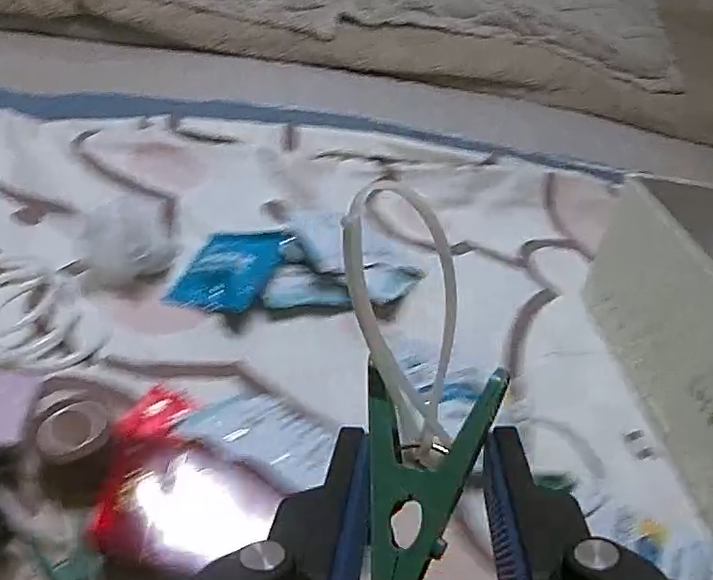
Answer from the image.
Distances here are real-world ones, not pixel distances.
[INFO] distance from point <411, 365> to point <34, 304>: 0.232 m.
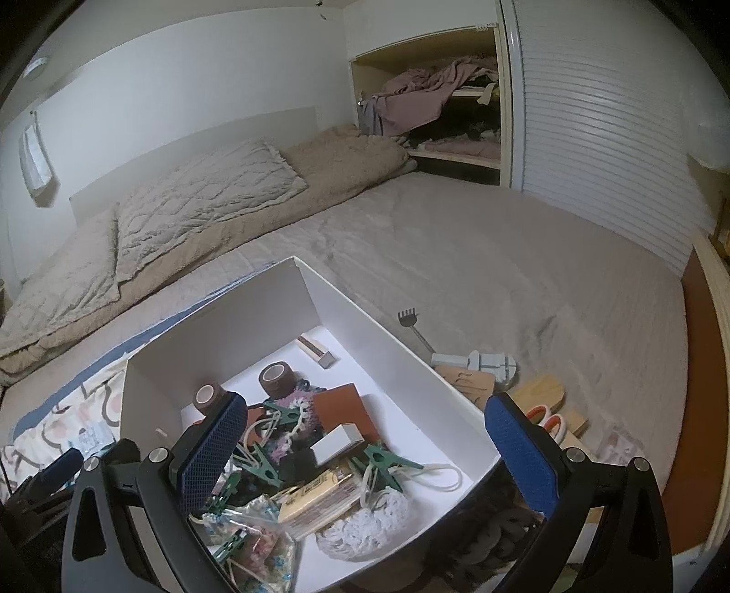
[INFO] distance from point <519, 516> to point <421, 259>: 0.485 m.
